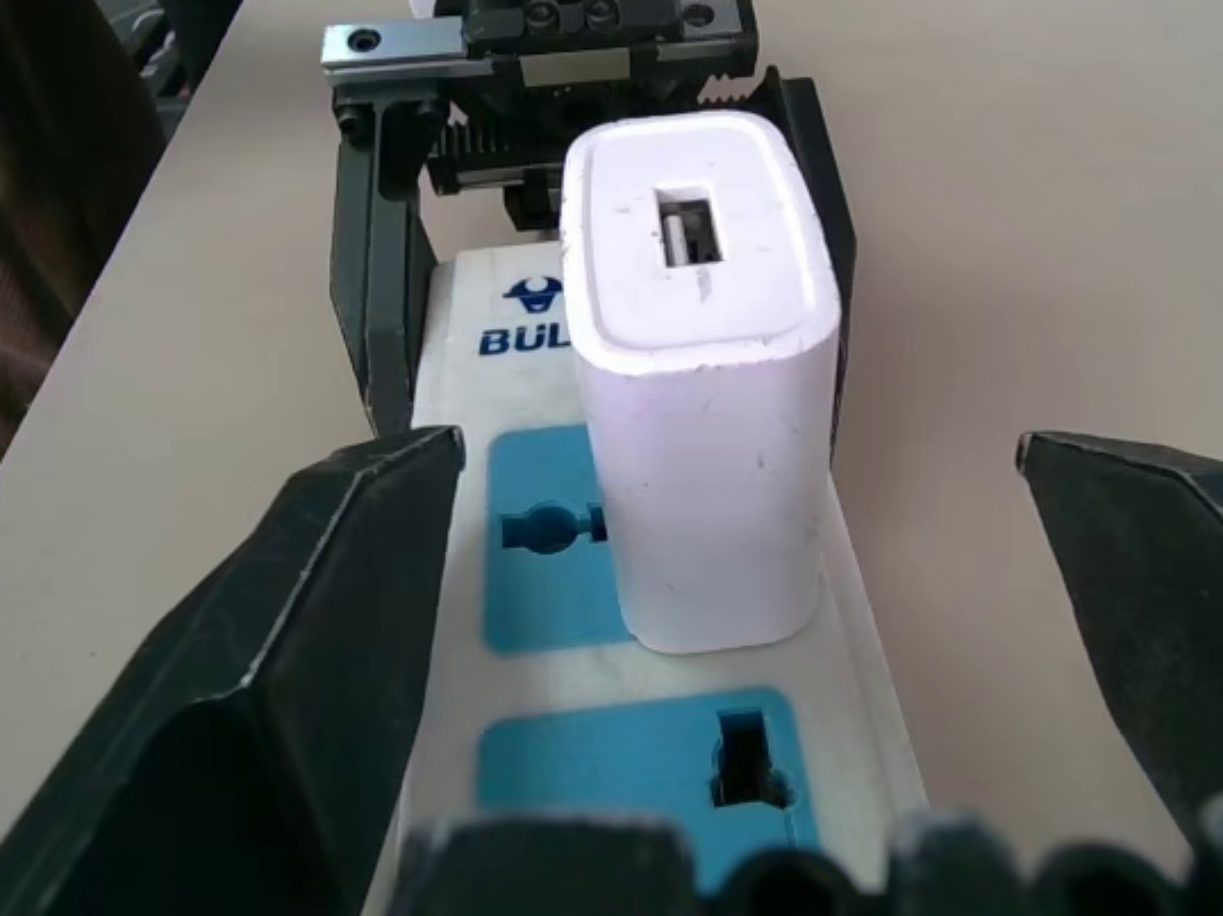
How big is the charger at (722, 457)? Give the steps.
Physical size ≈ 6.5 cm
Edge pixels: (679, 114), (746, 646)
Apparent size = √((746 - 679)² + (646 - 114)²) = 536 px
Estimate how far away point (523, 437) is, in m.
0.130
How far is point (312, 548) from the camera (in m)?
0.067
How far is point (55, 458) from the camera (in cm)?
18.6
